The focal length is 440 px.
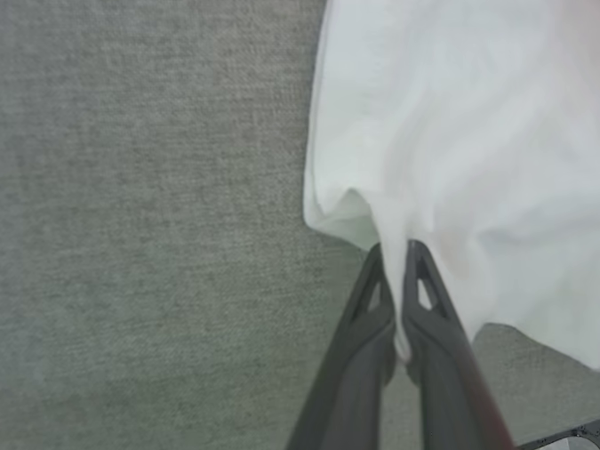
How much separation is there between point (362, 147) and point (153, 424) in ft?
0.290

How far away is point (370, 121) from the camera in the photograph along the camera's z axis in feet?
0.364

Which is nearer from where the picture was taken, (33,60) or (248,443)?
(33,60)

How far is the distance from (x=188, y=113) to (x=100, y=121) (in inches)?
0.71

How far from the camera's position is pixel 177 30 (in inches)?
4.02

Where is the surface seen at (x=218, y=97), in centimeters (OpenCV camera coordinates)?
(-1.8, -2.9, 10.5)

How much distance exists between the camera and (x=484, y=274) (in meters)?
0.124

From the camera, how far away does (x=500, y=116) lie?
4.56 inches

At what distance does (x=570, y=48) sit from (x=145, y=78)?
0.116 m

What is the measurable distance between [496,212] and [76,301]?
10.8cm

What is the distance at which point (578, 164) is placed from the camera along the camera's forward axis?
0.118 metres

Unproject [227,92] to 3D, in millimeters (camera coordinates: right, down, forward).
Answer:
(-16, -31, 105)

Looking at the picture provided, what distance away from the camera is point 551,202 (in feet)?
0.386

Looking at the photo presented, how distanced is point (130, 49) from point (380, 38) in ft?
0.187

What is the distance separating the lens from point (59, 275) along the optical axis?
0.351ft

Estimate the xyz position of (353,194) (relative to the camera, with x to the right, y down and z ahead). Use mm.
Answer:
(14, -8, 110)

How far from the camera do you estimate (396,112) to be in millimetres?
112

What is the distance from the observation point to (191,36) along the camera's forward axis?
0.337ft

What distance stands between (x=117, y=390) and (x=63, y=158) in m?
0.056
